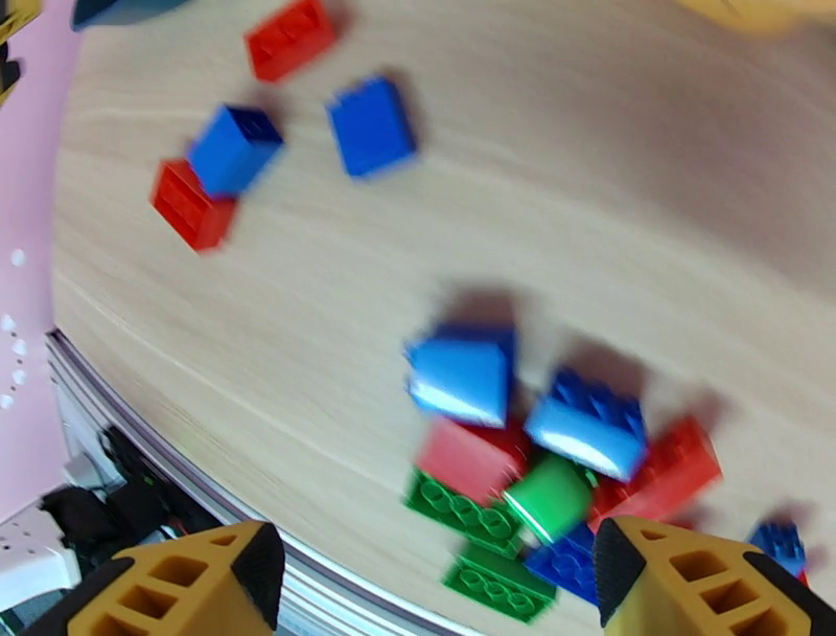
Of the green lego located at (x=491, y=528) and the green brick located at (x=553, y=500), which is farther away from the fingertips on the gripper? Format: JSON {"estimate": "green lego"}
what vertical direction in the picture gets the gripper closer to the red lego located at (x=294, y=33), down or up? Format: JSON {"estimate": "up"}
Which horizontal direction in the frame leads the red lego located at (x=294, y=33) to the green lego located at (x=491, y=528)? Format: JSON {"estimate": "right"}
